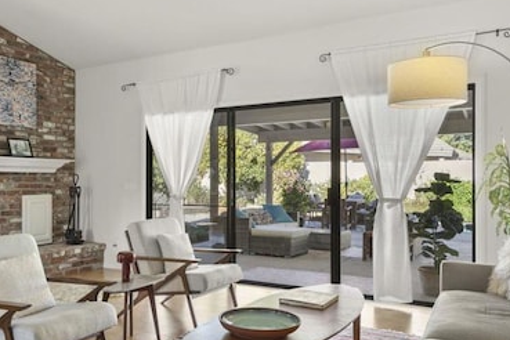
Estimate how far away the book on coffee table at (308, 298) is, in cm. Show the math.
Edge pixels: (279, 296), (336, 302)
True size ~ 32.8 cm
Size in the image = sqrt((336 - 279)**2 + (302 - 296)**2) = 57 px
Focal length ~ 510 px
Depth = focal length * true size / size in the image = 510 * 32.8 / 57 = 293.5 cm
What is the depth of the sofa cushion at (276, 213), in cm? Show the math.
Edge pixels: (263, 204), (294, 221)
True size ~ 37.6 cm
Size in the image = sqrt((294 - 263)**2 + (221 - 204)**2) = 35 px
Depth = focal length * true size / size in the image = 510 * 37.6 / 35 = 547.9 cm
